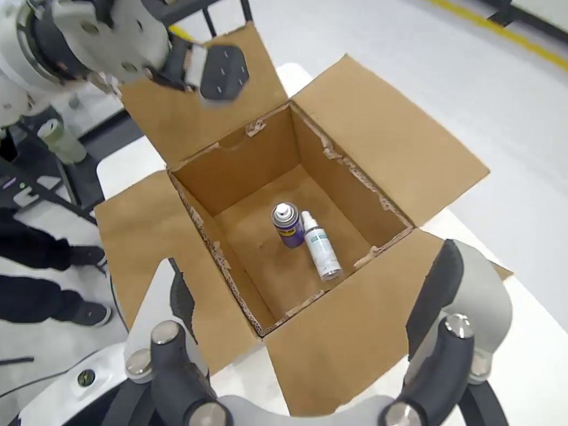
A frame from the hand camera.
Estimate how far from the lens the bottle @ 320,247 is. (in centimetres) About 45.5 centimetres
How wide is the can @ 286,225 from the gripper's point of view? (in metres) About 0.042 metres
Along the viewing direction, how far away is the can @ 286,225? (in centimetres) About 41.3 centimetres
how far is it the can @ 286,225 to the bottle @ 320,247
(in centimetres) About 7.6 centimetres
